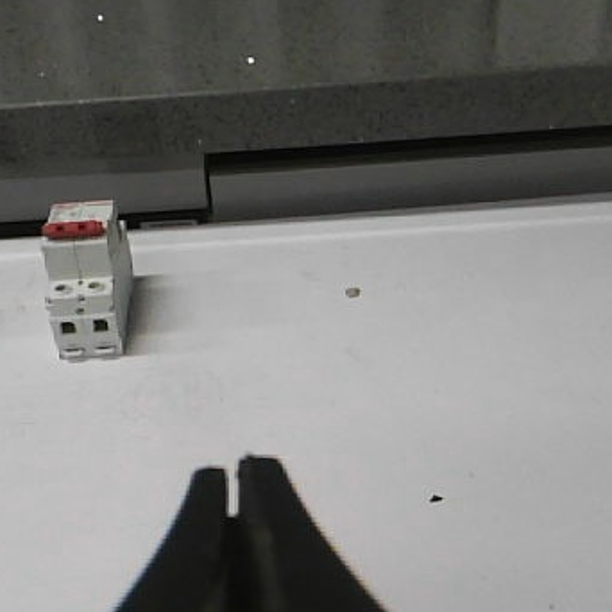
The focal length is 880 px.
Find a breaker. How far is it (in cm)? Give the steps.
Position in the image: (85, 244)
Edges: (83, 203), (93, 357)
Size in pixels = √((93 - 83)² + (357 - 203)²) = 154 px
Real size ≈ 8.4 cm
Distance from the camera = focal length · real size / size in pixels = 880 · 8.4 / 154 = 48.0 cm
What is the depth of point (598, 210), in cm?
56.6
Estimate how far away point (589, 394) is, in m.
0.427
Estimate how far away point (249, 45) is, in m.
0.587
